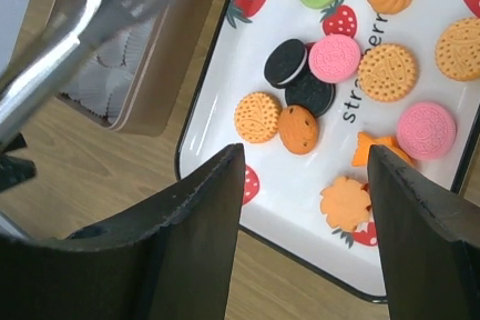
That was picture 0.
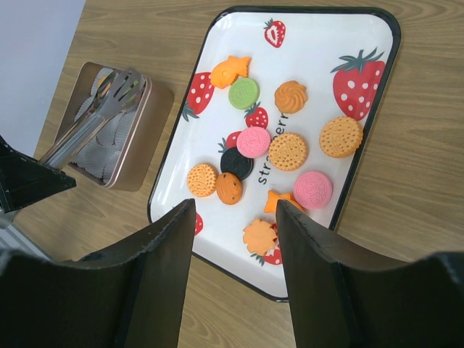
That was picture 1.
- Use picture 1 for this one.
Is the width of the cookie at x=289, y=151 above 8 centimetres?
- no
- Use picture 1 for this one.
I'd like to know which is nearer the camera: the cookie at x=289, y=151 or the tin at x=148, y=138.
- the cookie
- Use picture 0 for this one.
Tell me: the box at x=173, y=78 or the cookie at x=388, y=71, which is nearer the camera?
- the cookie
